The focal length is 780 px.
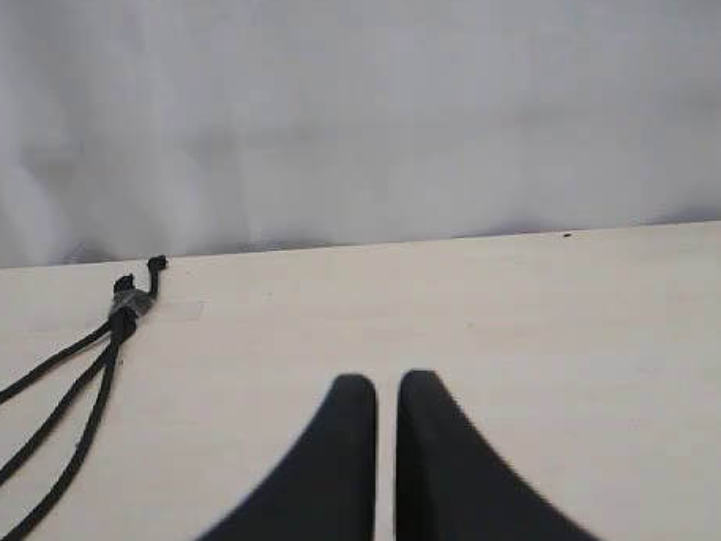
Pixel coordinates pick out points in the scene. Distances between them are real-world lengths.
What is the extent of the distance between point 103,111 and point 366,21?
0.817ft

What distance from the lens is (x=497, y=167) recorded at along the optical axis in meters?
0.709

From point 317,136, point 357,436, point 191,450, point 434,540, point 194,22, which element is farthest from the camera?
point 317,136

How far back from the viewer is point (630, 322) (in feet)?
1.896

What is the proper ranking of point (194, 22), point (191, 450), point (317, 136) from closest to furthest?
point (191, 450), point (194, 22), point (317, 136)

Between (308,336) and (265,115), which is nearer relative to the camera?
(308,336)

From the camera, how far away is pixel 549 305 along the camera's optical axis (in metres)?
0.612

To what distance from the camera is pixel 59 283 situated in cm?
73.4

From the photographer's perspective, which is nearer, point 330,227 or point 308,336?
point 308,336

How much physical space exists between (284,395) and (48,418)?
6.24 inches

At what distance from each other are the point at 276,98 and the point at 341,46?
7.4 cm

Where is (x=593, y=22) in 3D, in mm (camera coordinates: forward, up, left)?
(638, 204, -192)

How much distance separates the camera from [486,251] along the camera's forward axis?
0.713m

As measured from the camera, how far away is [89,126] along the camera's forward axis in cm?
70.3

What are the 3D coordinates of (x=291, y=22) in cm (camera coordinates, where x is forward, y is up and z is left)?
(65.0, 20.8, 5.8)

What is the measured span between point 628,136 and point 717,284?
6.04 inches

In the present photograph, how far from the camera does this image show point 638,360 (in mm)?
533

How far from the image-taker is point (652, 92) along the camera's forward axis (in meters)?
0.666

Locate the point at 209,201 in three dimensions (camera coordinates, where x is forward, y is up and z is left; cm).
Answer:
(73.8, 6.6, 14.4)

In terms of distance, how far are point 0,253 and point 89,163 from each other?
0.465 ft

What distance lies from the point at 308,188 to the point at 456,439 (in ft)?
2.110

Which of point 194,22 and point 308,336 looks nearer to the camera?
point 308,336

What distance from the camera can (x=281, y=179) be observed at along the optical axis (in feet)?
2.372
